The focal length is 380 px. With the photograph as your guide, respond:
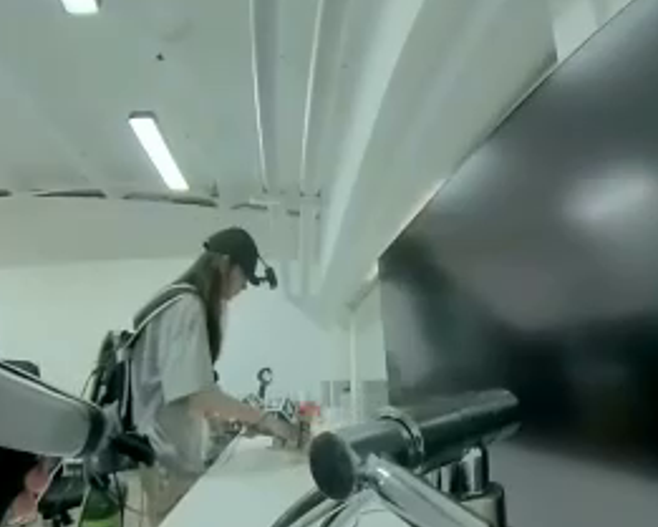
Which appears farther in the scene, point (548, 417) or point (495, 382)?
point (495, 382)

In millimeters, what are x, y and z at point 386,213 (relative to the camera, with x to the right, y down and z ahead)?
(278, -254, 1931)

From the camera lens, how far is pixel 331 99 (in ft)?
4.87

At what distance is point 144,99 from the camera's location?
3.30 meters

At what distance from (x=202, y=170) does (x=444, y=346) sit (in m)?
4.31

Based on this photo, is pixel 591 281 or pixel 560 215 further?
pixel 560 215

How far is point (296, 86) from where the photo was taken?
288.6cm

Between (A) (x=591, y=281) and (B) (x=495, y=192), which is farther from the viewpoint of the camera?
(B) (x=495, y=192)

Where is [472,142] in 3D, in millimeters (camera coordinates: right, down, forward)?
(467, -435, 1278)

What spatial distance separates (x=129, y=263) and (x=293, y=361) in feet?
7.03

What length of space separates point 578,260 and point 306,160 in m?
1.79

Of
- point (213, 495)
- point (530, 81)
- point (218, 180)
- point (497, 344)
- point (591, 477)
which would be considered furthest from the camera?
point (218, 180)

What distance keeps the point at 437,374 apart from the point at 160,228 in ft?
15.26

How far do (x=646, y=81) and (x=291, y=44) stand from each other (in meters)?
2.80

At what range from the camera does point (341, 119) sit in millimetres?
2138

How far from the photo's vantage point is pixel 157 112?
3441mm

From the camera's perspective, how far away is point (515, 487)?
24.3cm

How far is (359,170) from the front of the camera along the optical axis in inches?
75.28

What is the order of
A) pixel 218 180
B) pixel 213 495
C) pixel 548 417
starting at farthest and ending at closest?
pixel 218 180, pixel 213 495, pixel 548 417

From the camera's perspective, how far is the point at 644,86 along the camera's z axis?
0.16 metres

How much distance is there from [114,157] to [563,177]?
15.315 ft

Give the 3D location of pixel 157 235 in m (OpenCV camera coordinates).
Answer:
(-1.932, -0.363, 4.507)

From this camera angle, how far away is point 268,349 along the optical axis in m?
4.00
